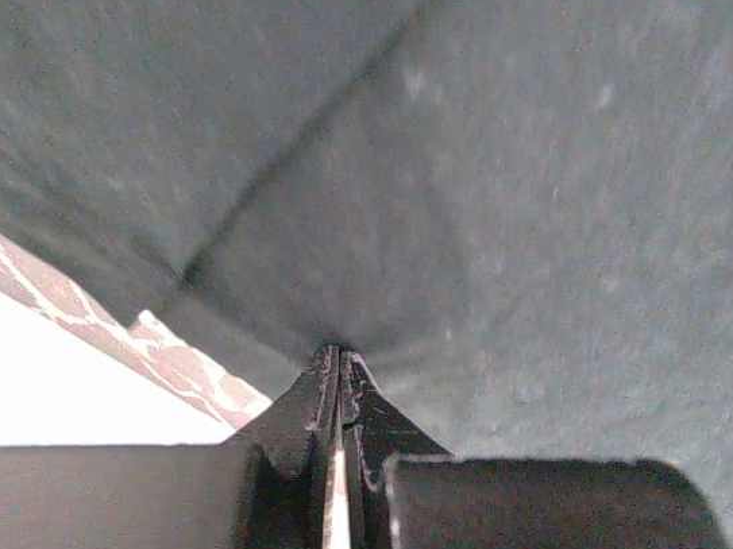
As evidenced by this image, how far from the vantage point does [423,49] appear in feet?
0.305

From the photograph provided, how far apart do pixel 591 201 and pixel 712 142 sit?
2.2 centimetres

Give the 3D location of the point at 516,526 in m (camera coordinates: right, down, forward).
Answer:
(0.009, 0.015, 0.031)

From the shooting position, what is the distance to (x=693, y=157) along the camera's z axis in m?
0.098

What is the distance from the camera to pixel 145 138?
0.382ft

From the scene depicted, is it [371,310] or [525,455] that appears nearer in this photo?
[371,310]

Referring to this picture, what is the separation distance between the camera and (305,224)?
0.403 feet

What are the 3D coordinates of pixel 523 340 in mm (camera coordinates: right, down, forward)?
(40, 17, 135)

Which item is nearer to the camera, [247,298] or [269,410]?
[269,410]

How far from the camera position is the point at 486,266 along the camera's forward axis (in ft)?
0.399

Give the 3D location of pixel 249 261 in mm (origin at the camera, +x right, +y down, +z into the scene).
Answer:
(-30, -3, 133)

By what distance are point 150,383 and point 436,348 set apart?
9.9 cm

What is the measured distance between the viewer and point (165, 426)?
0.192 metres

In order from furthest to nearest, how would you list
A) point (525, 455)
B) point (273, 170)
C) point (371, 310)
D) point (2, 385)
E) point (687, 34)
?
point (2, 385) > point (525, 455) > point (371, 310) > point (273, 170) > point (687, 34)

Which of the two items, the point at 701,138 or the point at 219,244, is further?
the point at 219,244

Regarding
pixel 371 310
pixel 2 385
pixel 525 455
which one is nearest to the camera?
pixel 371 310

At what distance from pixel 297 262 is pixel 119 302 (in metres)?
0.060

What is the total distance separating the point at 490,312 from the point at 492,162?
0.041 metres

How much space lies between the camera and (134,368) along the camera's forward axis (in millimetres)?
171

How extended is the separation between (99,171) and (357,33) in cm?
7.1

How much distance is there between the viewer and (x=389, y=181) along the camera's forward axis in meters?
0.112

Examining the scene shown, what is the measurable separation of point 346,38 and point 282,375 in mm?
102

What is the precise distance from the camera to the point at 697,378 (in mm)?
134
